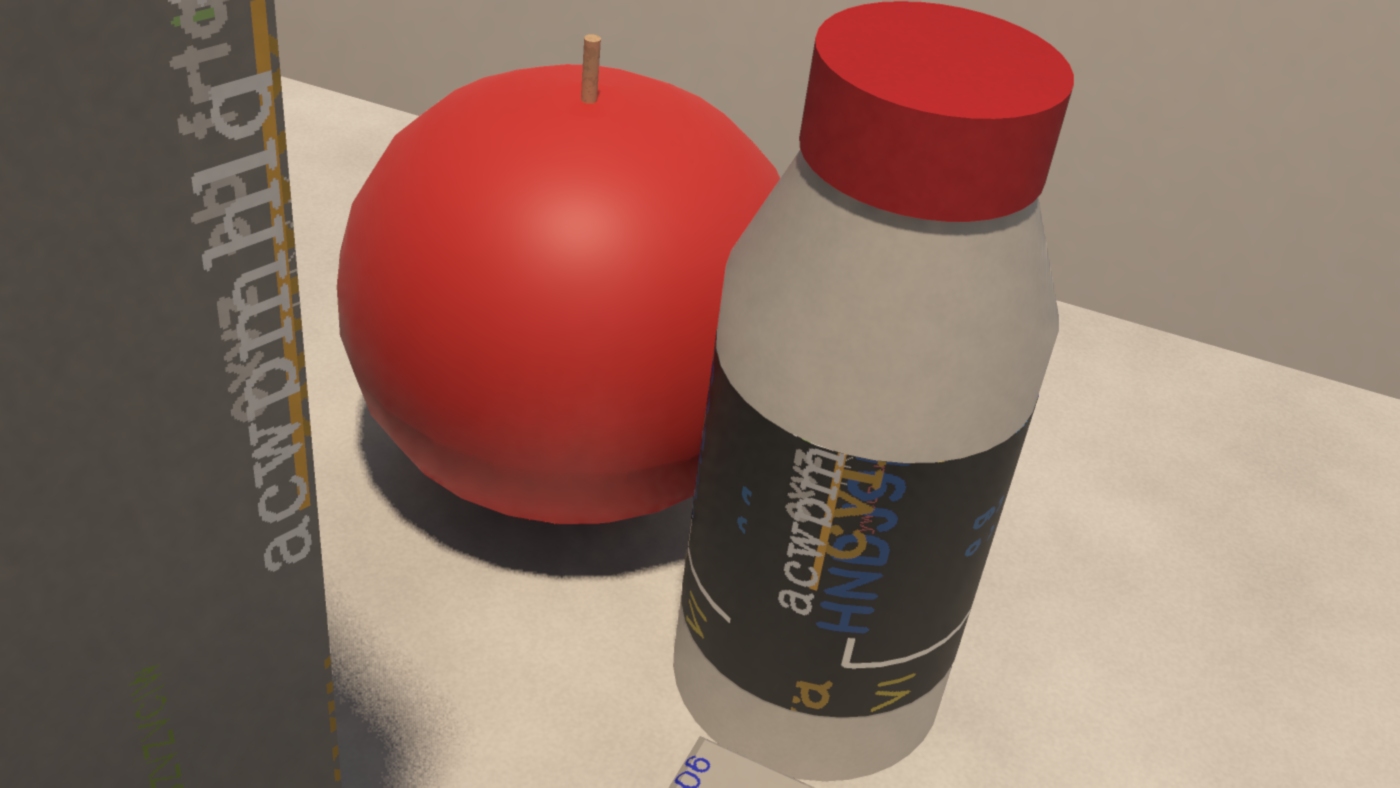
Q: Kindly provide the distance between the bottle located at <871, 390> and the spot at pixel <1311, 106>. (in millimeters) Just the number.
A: 443
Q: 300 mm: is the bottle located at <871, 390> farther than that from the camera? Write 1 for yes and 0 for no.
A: 0
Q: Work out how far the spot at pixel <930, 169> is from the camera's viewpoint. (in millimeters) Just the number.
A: 159
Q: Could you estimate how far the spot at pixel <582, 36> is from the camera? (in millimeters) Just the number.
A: 642
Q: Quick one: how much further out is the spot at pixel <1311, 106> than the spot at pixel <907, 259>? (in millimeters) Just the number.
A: 379
